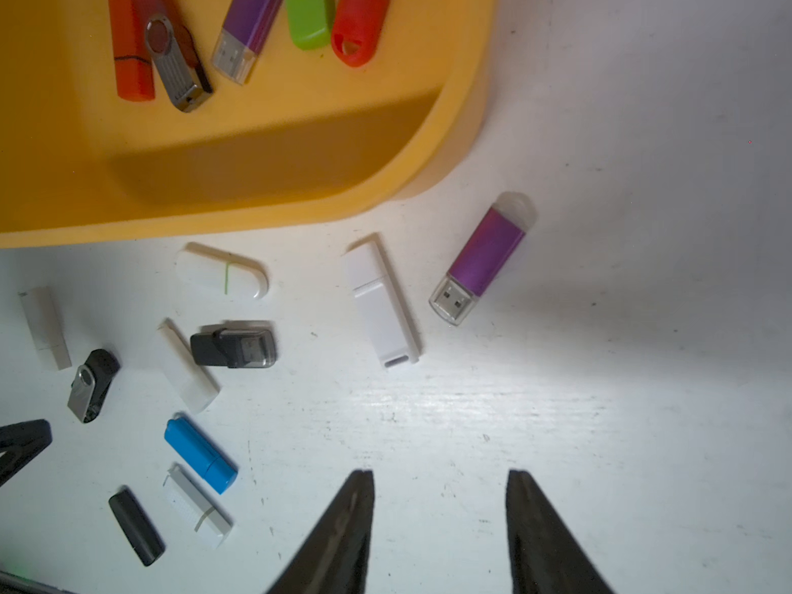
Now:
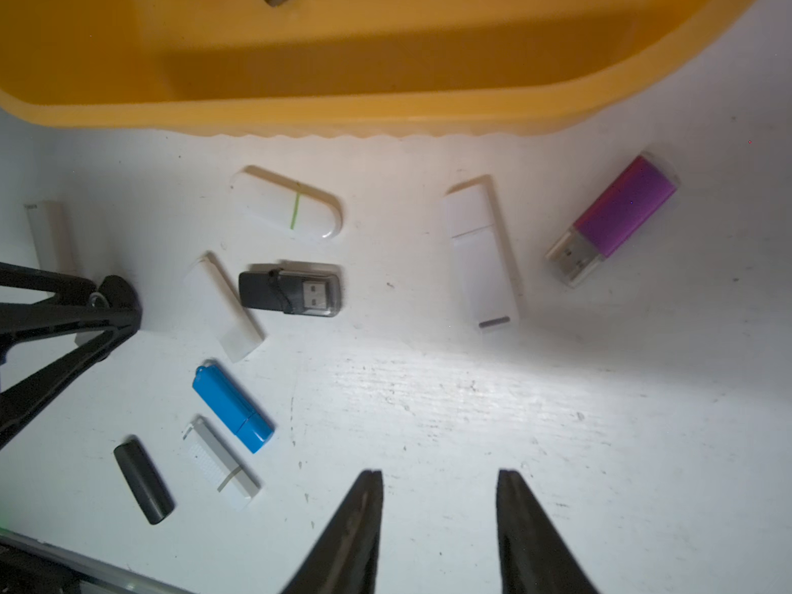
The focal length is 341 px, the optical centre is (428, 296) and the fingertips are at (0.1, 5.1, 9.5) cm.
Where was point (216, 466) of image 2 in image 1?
[191, 508]
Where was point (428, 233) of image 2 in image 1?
[338, 286]
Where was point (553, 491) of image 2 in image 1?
[475, 508]
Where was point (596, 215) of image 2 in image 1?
[463, 263]
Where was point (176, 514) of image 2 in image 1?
[166, 555]
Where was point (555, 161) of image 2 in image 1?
[430, 215]
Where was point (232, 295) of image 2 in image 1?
[188, 355]
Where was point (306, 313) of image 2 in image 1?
[247, 366]
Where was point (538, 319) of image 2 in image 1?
[436, 353]
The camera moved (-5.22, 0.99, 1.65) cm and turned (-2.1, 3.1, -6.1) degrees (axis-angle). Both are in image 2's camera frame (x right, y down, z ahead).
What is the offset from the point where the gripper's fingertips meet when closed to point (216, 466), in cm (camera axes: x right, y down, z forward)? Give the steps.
In image 1: (191, 508)
Lens distortion: small
Corrected for the turn = (191, 508) rotated by (2.1, -3.1, 6.1) degrees = (147, 472)
Disparity in x = 147 - 216 = -69 px
Pixels from centre = 147 - 428 = -281 px
Depth = (focal length × move right - pixels from centre × move ahead) / disparity = (341 × (-5.22) - (-281) × 1.65) / (-69) = (-1780.02 - (-463.65)) / (-69) = -1316.37 / (-69) = 19.1 cm
Right of the camera ≈ -11.9 cm
Down from the camera ≈ 8.9 cm
Offset = (right, down, depth) - fingertips = (-11.9, 8.9, 19.1) - (0.1, 5.1, 9.5) = (-12.0, 3.8, 9.6) cm
Between the fingers? no
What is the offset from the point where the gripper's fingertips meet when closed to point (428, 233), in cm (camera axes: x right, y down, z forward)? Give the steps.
In image 1: (338, 286)
Lens distortion: small
Corrected for the turn = (338, 286) rotated by (2.1, -3.1, 6.1) degrees = (320, 263)
Disparity in x = 320 - 428 = -108 px
Pixels from centre = 320 - 428 = -108 px
Depth = (focal length × move right - pixels from centre × move ahead) / disparity = (341 × (-5.22) - (-108) × 1.65) / (-108) = (-1780.02 - (-178.2)) / (-108) = -1601.82 / (-108) = 14.8 cm
Right of the camera ≈ 0.0 cm
Down from the camera ≈ -2.5 cm
Offset = (right, down, depth) - fingertips = (0.0, -2.5, 14.8) - (0.1, 5.1, 9.5) = (-0.1, -7.6, 5.3) cm
Between the fingers? no
